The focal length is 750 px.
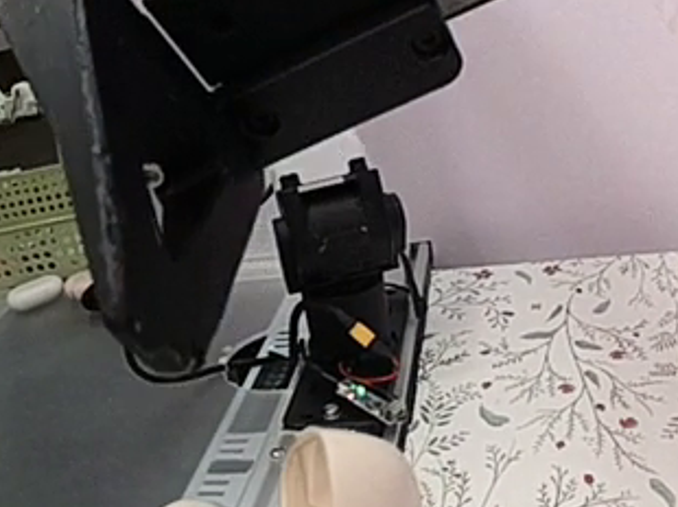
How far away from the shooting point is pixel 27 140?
4.036ft

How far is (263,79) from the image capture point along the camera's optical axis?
152 millimetres

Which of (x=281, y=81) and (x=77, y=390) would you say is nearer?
(x=281, y=81)

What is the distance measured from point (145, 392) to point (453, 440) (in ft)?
0.823

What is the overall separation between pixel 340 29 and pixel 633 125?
0.603 metres

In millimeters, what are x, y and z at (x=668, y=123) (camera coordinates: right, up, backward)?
(320, 125, -670)

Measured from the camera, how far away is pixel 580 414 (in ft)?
1.515

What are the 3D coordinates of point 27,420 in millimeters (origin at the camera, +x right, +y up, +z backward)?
(-248, -135, -551)

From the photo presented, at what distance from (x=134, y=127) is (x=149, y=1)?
4.4 cm

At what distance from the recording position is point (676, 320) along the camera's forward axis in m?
0.547

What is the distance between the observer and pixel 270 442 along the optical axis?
1.594 feet

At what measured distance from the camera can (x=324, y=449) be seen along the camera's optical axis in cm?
8.8

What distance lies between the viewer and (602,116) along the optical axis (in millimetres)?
679

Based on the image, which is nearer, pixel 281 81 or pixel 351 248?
pixel 281 81

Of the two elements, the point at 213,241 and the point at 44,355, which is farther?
the point at 44,355

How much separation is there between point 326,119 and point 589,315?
472 millimetres

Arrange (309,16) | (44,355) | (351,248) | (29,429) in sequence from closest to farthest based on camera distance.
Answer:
(309,16) < (351,248) < (29,429) < (44,355)

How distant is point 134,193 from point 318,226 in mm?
388

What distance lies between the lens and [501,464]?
0.431 m

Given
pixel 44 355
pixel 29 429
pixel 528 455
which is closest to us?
pixel 528 455

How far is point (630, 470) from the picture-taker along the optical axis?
1.328ft

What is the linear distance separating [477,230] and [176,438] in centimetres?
38.0

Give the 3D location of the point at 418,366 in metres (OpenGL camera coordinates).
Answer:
(0.060, -0.083, -0.552)
